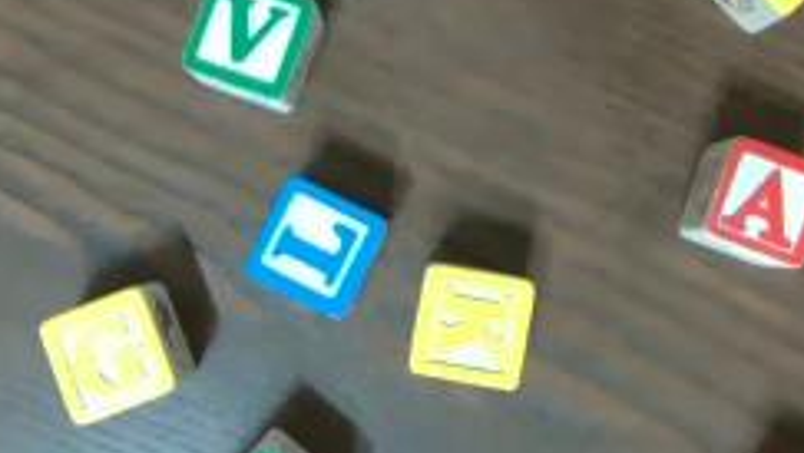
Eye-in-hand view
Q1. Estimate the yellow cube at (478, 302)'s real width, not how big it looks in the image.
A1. 1.2 inches

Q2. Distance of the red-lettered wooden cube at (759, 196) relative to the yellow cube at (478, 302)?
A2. 3.3 inches

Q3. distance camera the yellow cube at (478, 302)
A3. 11.5 inches

